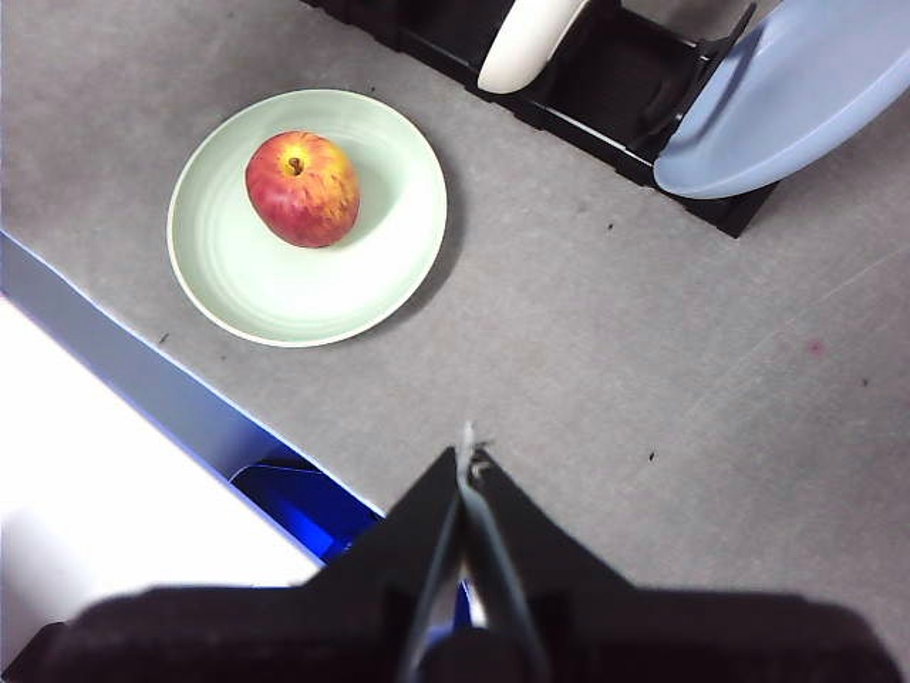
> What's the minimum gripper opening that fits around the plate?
~198 millimetres
